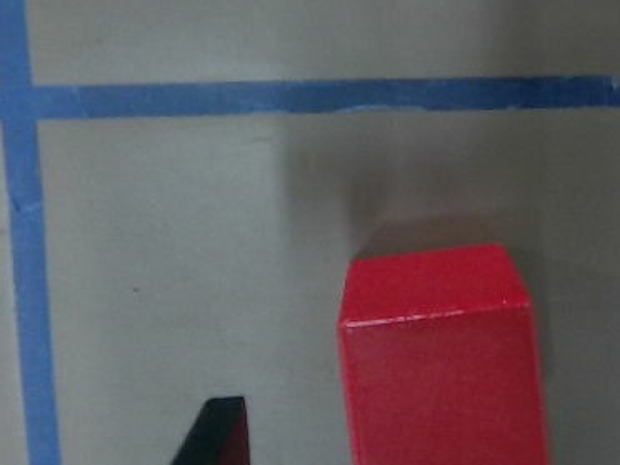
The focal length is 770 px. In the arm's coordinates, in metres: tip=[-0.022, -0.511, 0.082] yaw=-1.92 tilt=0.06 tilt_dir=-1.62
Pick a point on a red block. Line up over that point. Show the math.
Red block: pixel (437, 330)
Spot straight below the gripper: (463, 356)
Gap right in the picture ≈ -0.006 m
Gap up in the picture ≈ 0.006 m
Picture right, in the arm's axes = (cos(yaw), sin(yaw)) = (cos(-1.92), sin(-1.92)) = (-0.342, -0.940)
Picture up, in the arm's axes = (-sin(yaw), cos(yaw)) = (0.940, -0.342)
Move = gap right × picture right + gap up × picture up = -0.006 × (-0.342, -0.940) + 0.006 × (0.940, -0.342) = (0.008, 0.004) m
Goal = tip + move = (-0.022, -0.511) + (0.008, 0.004) = (-0.014, -0.507) m
Length of the move = √(0.008² + 0.004²) = 0.009 m
Lined up before the move (within 0.02 m)? 0.009 < 0.02, so yes
